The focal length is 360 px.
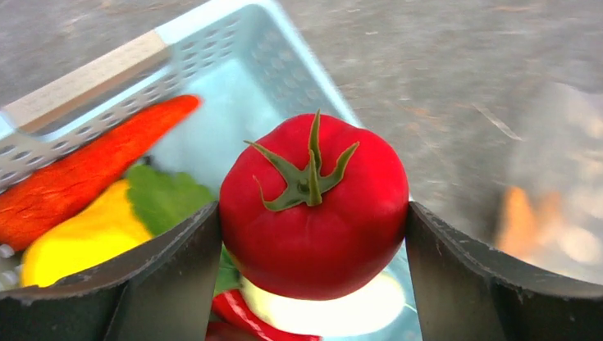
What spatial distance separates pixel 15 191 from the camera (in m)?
0.204

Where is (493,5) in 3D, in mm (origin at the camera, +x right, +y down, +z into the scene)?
(216, -186, 382)

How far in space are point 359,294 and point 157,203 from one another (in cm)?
14.7

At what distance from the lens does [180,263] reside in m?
0.099

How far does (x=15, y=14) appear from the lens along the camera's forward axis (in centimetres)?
24.0

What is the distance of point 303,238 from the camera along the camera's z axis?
0.122 m

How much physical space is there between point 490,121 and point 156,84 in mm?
326

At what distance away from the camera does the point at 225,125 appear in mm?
276

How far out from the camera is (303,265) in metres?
0.122

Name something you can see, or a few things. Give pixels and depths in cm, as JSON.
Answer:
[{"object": "glossy round red toy tomato", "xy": [327, 243], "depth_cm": 12.1}, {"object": "red toy fruit", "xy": [314, 215], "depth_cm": 12.4}, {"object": "light-blue basket", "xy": [212, 31], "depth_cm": 20.7}]

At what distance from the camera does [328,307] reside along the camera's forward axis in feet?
0.773

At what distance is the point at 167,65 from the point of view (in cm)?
20.9

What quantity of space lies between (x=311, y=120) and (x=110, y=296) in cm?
9.6

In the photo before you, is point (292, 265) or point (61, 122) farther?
point (61, 122)

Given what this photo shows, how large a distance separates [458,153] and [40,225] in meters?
0.340

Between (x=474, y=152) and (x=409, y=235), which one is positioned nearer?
(x=409, y=235)

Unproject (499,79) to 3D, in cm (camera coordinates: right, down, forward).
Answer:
(21.8, -10.1, 37.7)
